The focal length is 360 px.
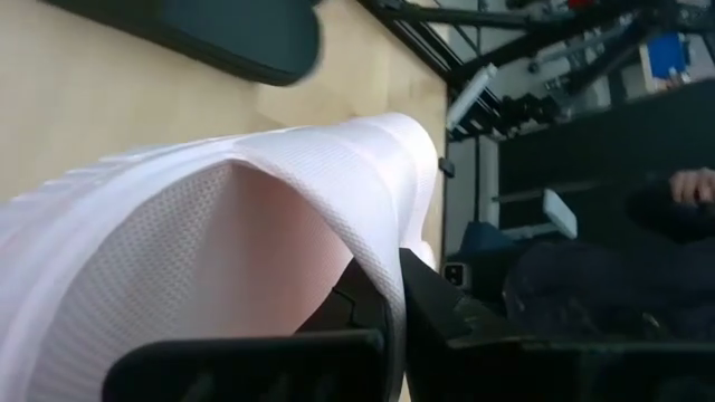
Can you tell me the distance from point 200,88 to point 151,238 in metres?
0.189

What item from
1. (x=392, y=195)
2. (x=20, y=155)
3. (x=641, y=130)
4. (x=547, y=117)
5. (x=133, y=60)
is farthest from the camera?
(x=641, y=130)

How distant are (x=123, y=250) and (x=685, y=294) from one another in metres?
0.929

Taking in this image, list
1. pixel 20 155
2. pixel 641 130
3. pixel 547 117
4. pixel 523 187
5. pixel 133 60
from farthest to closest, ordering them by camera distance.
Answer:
1. pixel 523 187
2. pixel 641 130
3. pixel 547 117
4. pixel 133 60
5. pixel 20 155

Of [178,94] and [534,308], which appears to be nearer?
[178,94]

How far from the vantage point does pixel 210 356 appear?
3.5 cm

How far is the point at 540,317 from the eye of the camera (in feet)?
2.878

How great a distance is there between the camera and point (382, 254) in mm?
77

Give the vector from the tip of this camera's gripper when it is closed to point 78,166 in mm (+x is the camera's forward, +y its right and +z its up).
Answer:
(75, -155, 38)

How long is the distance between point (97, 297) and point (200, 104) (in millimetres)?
191

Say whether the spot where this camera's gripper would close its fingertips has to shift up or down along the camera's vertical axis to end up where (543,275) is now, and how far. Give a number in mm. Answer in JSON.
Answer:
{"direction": "down", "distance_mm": 157}

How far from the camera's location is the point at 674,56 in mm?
3180

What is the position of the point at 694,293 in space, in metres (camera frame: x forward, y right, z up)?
(0.682, 0.637, -0.170)

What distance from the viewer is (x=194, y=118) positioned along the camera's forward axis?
0.767 ft

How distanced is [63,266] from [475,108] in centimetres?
91.8

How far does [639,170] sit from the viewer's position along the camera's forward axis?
2371mm

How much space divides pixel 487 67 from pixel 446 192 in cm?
27.1

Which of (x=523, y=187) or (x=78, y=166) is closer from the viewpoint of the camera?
(x=78, y=166)

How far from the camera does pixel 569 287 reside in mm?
840

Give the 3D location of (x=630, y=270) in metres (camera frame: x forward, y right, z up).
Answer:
(0.770, 0.583, -0.143)

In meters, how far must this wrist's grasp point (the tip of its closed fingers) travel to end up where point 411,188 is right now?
0.034

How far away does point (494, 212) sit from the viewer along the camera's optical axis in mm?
2916

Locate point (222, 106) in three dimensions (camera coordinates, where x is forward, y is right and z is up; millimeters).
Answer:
(249, -95, 67)

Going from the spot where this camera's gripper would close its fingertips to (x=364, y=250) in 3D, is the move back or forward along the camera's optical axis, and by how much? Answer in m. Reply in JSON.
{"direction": "back", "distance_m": 0.036}

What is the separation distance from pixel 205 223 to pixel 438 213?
0.644 m

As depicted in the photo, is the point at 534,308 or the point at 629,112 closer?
the point at 534,308

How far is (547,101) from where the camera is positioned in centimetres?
86.8
